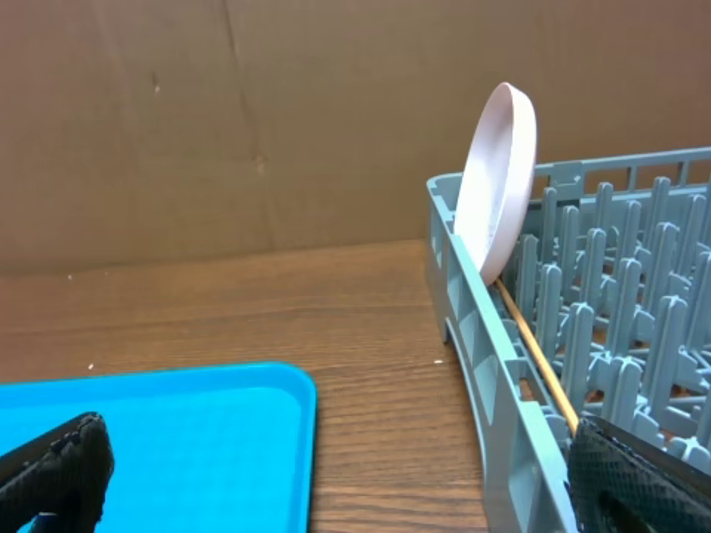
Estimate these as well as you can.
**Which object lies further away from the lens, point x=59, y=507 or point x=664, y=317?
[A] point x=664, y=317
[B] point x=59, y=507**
[A]

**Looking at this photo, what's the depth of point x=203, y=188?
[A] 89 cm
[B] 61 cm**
[B]

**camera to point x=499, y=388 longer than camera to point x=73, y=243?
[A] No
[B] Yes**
[A]

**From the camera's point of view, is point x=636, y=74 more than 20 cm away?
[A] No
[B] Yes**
[B]

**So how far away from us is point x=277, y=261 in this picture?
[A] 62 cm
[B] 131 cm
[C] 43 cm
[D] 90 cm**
[A]

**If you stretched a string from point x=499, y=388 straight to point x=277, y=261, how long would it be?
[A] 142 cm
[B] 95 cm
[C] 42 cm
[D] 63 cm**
[C]

